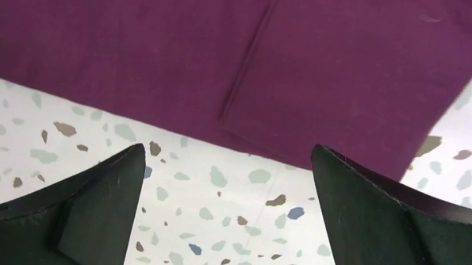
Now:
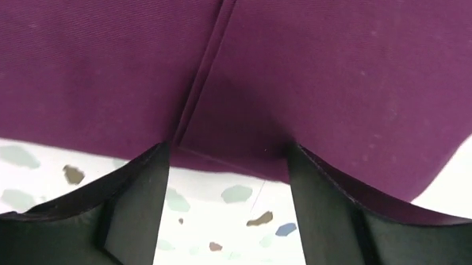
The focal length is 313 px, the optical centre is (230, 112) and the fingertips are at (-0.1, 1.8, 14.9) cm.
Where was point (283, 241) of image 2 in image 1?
[294, 224]
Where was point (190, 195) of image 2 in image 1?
[227, 173]
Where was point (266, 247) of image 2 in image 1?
[280, 229]
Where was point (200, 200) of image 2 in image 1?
[233, 178]
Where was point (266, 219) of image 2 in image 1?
[280, 201]
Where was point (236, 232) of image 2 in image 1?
[258, 210]
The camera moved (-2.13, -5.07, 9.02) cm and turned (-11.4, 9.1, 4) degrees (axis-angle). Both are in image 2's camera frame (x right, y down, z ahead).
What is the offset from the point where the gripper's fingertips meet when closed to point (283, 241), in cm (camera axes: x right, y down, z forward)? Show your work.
Same point in image 1: (294, 224)
Lens distortion: small
Without the rotation = (294, 224) rotated by (11.4, -9.1, -4) degrees = (247, 153)
Parallax in y = 153 - 241 = -88 px
Pixels from centre = 153 - 112 = 41 px
Depth = (focal length * move down - pixels from centre * move ahead) / parallax = (313 * (-5.07) - 41 * 9.02) / (-88) = (-1586.91 - 369.82) / (-88) = -1956.73 / (-88) = 22.2 cm
Right of the camera = (x - centre x) * depth / focal length = (283 - 230) * 22.2 / 313 = 3.8 cm
Down from the camera = (y - centre y) * depth / focal length = (241 - 112) * 22.2 / 313 = 9.1 cm
Offset = (right, down, depth) - fingertips = (3.8, 9.1, 22.2) - (-0.1, 1.8, 14.9) = (3.9, 7.3, 7.3) cm
Between the fingers? no
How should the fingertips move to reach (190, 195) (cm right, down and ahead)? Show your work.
Same point in image 1: (227, 173)
Lens distortion: small
Without the rotation = (227, 173) rotated by (11.4, -9.1, -4) degrees = (179, 112)
Parallax in y = 112 - 195 = -83 px
Pixels from centre = 112 - 112 = 0 px
Depth = (focal length * move down - pixels from centre * move ahead) / parallax = (313 * (-5.07) - 0 * 9.02) / (-83) = (-1586.91 - 0) / (-83) = -1586.91 / (-83) = 19.1 cm
Right of the camera = (x - centre x) * depth / focal length = (190 - 230) * 19.1 / 313 = -2.4 cm
Down from the camera = (y - centre y) * depth / focal length = (195 - 112) * 19.1 / 313 = 5.1 cm
Offset = (right, down, depth) - fingertips = (-2.4, 5.1, 19.1) - (-0.1, 1.8, 14.9) = (-2.3, 3.3, 4.2) cm
Between the fingers? no
